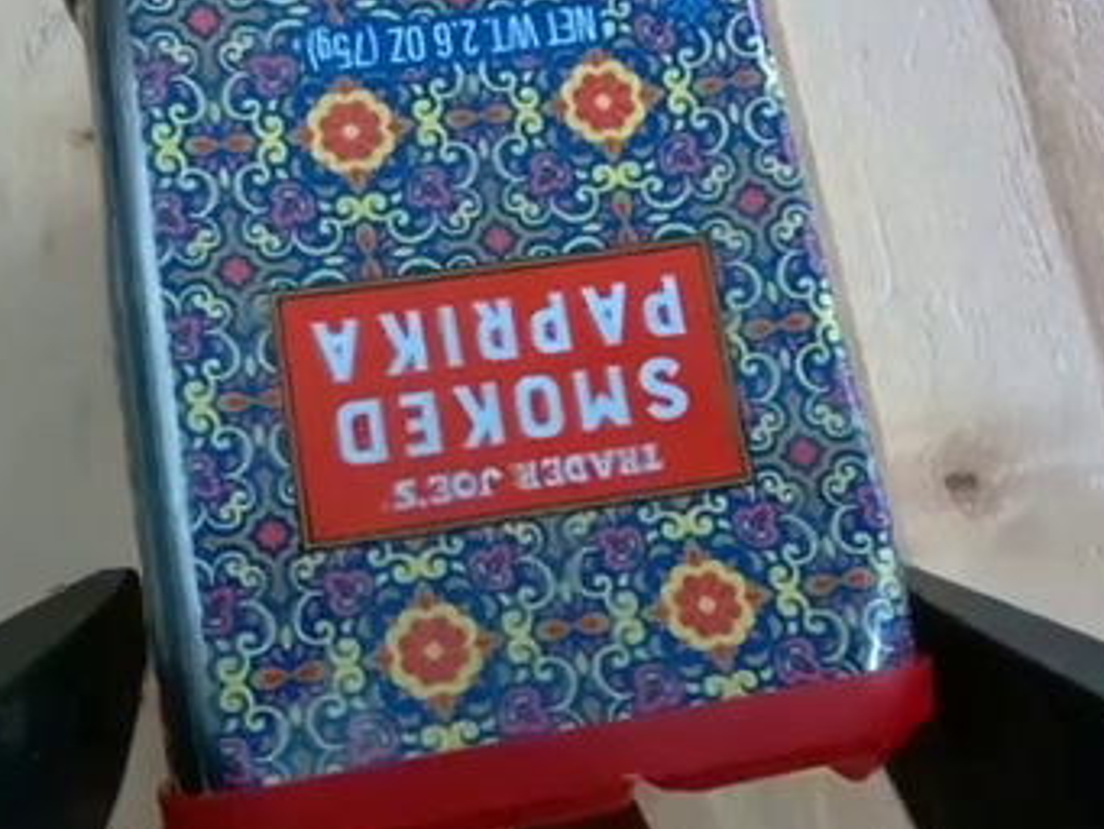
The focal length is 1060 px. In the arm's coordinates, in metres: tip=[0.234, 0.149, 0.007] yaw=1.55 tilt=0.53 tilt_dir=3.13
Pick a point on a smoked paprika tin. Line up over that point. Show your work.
Smoked paprika tin: at (526, 578)
Going straight down, the gripper lands at: (523, 621)
Gap right in the image ≈ -0.003 m
Gap up in the image ≈ 0.003 m
Image right, in the arm's axes = (cos(yaw), sin(yaw)) = (cos(1.55), sin(1.55)) = (0.021, 1.000)
Image up, in the arm's axes = (-sin(yaw), cos(yaw)) = (-1.000, 0.021)
Move = gap right * image right + gap up * image up = -0.003 * (0.021, 1.000) + 0.003 * (-1.000, 0.021) = (-0.003, -0.003) m
New position = tip + move = (0.234, 0.149) + (-0.003, -0.003) = (0.231, 0.146) m
Length of the move = sqrt((-0.003)^2 + (-0.003)^2) = 0.004 m
Lined up before moving (within 0.02 m)? 0.004 < 0.02, so yes
